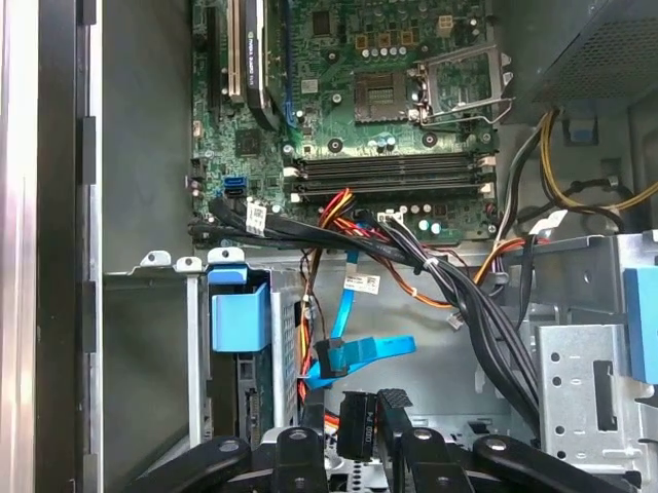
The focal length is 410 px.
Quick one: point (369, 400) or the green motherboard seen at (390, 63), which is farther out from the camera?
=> green motherboard seen at (390, 63)
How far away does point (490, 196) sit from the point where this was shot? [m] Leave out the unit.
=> 0.315
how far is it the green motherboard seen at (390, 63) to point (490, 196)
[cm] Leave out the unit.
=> 13.4
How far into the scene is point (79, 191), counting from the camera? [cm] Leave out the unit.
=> 18.3
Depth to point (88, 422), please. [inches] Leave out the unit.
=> 7.1
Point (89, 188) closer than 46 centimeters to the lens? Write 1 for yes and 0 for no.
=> 1
